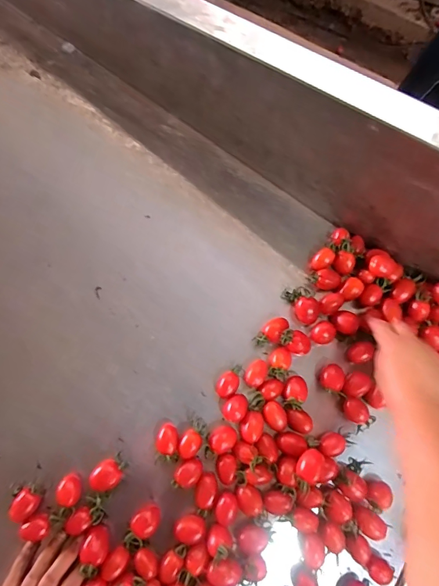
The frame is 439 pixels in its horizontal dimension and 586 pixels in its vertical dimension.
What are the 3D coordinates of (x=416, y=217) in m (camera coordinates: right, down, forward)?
(0.228, -0.087, 0.441)

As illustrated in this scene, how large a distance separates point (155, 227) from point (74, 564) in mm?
410

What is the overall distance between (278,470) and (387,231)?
325 millimetres

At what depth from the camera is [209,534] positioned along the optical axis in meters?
0.430

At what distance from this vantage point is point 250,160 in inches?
21.10

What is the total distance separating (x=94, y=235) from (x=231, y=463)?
345mm

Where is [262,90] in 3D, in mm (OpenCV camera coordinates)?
(47, -225, 423)

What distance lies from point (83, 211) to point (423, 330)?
487 millimetres

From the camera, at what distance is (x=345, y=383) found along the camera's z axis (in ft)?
1.593

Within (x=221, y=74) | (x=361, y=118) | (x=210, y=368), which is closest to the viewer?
(x=361, y=118)

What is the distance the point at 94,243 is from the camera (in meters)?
0.521

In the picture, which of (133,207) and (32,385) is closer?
(32,385)

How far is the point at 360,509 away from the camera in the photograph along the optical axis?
1.466 feet

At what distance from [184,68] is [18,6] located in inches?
11.41

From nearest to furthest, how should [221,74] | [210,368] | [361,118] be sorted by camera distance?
[361,118] < [221,74] < [210,368]

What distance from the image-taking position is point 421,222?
44.4cm

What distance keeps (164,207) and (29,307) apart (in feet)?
0.723

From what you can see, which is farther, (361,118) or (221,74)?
(221,74)

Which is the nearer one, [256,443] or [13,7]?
[256,443]

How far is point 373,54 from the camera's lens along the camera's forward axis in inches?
57.31

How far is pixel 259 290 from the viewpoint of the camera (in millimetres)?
521

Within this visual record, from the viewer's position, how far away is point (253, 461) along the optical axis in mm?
443

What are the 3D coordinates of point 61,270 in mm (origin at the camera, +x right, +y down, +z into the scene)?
(-208, -29, 501)
